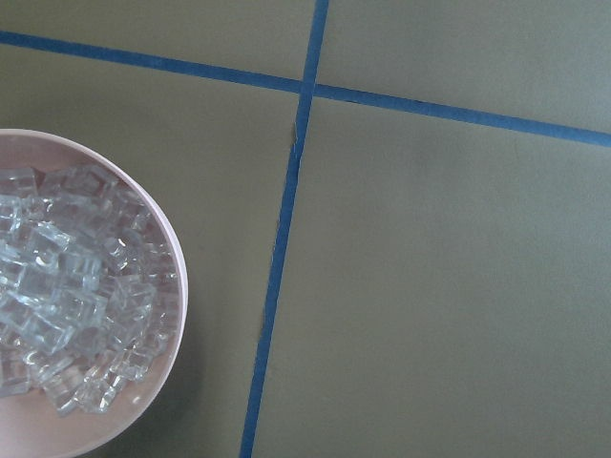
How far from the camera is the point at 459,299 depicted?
0.360 m

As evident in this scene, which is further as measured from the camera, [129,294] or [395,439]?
[395,439]

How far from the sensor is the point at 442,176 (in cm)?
35.5

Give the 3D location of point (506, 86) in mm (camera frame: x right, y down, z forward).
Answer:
(159, -113, 352)

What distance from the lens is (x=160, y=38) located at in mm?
348

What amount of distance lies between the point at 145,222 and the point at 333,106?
169 millimetres

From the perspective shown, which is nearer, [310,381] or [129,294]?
[129,294]

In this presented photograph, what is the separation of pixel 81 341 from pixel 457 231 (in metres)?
0.292

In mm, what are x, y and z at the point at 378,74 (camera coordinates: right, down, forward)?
(57, -121, 350)

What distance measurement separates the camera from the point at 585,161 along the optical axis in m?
0.355

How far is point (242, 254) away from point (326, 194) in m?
0.083

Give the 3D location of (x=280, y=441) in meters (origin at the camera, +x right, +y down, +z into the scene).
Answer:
(-0.022, 0.176, 0.364)

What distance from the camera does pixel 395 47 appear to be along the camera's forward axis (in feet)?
1.147

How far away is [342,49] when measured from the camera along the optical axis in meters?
0.349

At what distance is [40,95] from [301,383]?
1.021 ft

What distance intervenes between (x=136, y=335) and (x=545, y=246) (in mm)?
322

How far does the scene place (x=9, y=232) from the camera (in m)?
0.296

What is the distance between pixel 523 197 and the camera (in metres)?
0.356

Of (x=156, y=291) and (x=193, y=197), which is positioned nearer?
(x=156, y=291)

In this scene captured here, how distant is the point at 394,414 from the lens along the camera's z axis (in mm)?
364

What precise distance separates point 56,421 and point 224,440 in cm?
12.9
